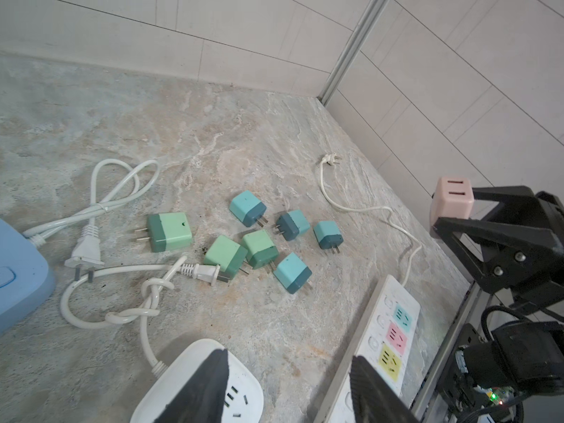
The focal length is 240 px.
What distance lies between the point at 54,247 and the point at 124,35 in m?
0.40

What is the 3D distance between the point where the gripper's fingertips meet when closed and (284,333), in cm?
24.1

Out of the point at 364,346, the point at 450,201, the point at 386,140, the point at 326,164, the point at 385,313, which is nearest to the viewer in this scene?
the point at 450,201

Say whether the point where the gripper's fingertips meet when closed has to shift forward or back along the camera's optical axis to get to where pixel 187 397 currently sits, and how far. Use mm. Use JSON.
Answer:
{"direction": "back", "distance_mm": 27}

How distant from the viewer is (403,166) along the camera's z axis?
739 mm

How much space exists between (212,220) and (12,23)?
0.41 metres

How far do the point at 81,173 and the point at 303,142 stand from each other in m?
0.45

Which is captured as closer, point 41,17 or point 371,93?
point 41,17

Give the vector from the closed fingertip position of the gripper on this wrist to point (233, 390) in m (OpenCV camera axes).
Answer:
(-0.050, 0.108, 0.133)

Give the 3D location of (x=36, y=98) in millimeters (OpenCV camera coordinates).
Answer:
(-349, -151, 357)

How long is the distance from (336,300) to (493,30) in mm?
676

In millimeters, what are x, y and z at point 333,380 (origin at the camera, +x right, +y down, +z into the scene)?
(69, 210, 300)

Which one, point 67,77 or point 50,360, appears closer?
point 50,360

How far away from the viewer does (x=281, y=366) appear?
0.29 m

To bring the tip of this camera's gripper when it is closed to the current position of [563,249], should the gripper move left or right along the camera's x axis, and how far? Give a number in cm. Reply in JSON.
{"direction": "right", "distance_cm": 20.8}

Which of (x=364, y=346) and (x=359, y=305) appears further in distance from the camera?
(x=359, y=305)

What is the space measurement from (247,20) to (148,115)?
0.32 meters

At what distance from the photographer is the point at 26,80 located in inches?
14.49

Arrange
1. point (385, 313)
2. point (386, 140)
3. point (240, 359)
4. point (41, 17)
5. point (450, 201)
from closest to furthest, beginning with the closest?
point (450, 201) < point (240, 359) < point (385, 313) < point (41, 17) < point (386, 140)

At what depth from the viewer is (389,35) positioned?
0.71m

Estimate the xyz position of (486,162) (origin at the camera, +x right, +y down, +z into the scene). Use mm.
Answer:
(519, -114, 589)

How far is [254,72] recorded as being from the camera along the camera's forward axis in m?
0.67

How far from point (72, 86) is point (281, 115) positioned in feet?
1.38

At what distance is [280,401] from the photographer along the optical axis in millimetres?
263

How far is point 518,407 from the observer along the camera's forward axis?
393mm

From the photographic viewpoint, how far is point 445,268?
58.8 cm

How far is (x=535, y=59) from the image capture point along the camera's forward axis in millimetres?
506
